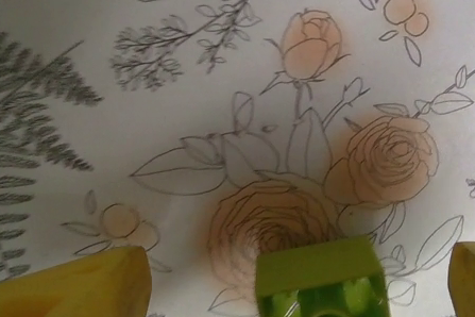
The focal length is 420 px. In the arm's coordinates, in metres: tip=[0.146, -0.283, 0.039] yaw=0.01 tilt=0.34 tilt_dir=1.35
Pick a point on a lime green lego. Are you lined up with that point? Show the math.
Lime green lego: pixel (322, 302)
Going straight down, the gripper lands at: (291, 220)
Error right in the image ≈ 0.006 m
Error up in the image ≈ -0.014 m
Image right, in the arm's axes = (cos(yaw), sin(yaw)) = (cos(0.01), sin(0.01)) = (1.000, 0.010)
Image up, in the arm's axes = (-sin(yaw), cos(yaw)) = (-0.010, 1.000)
Move = error right · image right + error up · image up = 0.006 · (1.000, 0.010) + (-0.014) · (-0.010, 1.000) = (0.006, -0.014) m
New position = tip + move = (0.146, -0.283) + (0.006, -0.014) = (0.152, -0.297) m
Distance to move = √(0.006² + (-0.014)²) = 0.015 m
Lined up (within 0.02 m)? 0.015 < 0.02, so yes
